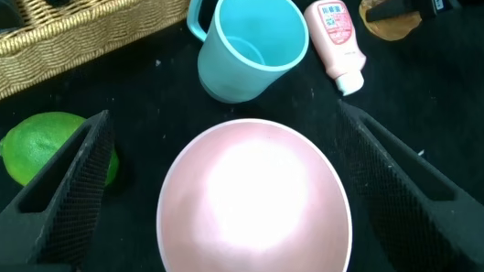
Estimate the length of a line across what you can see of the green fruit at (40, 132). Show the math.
Real span ≈ 5.2 cm
Endpoints: (7, 169), (59, 112)
Span in the image = √((59 − 7)² + (169 − 112)²) = 77 px
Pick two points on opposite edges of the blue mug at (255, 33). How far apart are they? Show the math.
Real span ≈ 8.7 cm
Endpoints: (203, 45), (305, 22)
Span in the image = √((305 − 203)² + (45 − 22)²) = 105 px
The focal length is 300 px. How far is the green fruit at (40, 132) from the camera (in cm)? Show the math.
Distance = focal length × real span / span in the image = 300 × 5.2 / 77 = 20.3 cm
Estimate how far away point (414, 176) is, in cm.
8.4
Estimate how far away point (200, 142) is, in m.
0.224
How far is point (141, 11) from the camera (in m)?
0.269
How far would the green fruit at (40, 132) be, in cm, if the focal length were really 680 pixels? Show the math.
Distance = focal length × real span / span in the image = 680 × 5.2 / 77 = 45.9 cm
